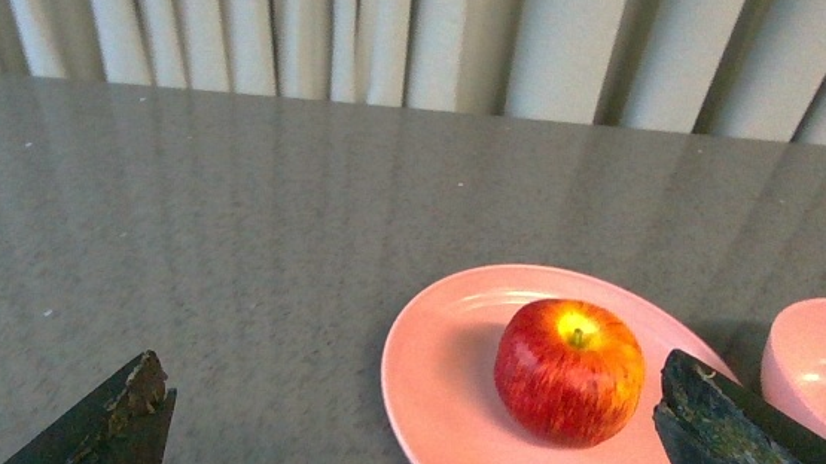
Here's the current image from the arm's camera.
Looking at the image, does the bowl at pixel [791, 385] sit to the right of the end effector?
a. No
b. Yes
b
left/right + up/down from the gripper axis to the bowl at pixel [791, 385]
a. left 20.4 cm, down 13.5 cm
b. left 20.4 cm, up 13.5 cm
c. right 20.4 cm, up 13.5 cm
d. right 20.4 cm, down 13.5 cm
d
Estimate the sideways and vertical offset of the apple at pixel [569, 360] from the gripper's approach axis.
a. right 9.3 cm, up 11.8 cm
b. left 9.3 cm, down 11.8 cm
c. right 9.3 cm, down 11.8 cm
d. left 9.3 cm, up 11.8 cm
c
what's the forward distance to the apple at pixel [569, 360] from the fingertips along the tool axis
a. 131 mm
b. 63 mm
a
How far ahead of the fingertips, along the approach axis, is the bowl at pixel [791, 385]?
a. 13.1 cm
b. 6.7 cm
a
